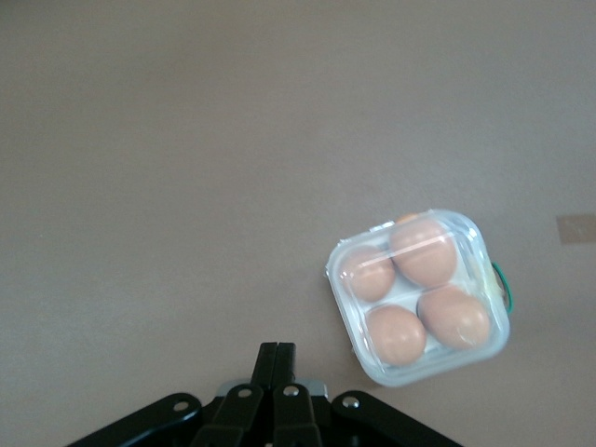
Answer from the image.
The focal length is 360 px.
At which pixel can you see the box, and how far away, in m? (418,295), 0.259 meters
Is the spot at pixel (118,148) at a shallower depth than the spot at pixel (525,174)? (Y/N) N
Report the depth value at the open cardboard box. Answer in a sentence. I don't see the open cardboard box anywhere in the frame.
